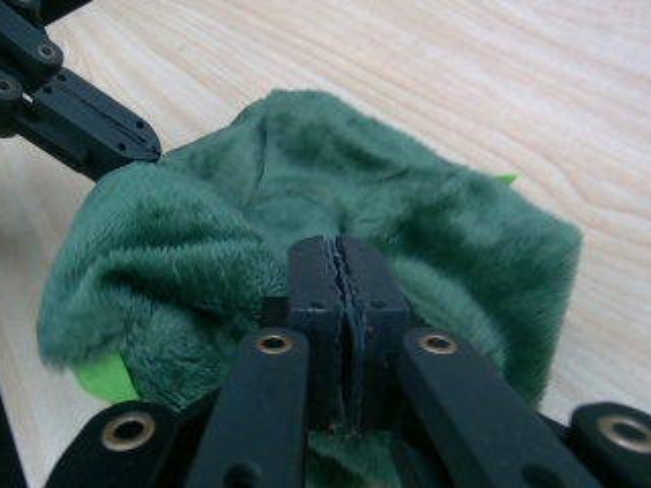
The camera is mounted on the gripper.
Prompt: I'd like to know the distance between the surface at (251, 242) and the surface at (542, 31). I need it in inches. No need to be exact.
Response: 10 inches

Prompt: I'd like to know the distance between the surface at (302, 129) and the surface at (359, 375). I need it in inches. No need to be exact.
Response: 5 inches

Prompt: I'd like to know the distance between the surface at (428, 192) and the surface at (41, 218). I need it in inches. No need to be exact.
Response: 9 inches

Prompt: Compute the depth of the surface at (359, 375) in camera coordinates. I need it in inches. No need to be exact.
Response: 3 inches

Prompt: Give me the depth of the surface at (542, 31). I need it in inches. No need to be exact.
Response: 11 inches

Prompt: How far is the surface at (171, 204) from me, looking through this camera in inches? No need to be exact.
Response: 4 inches

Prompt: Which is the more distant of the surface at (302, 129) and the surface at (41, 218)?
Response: the surface at (41, 218)

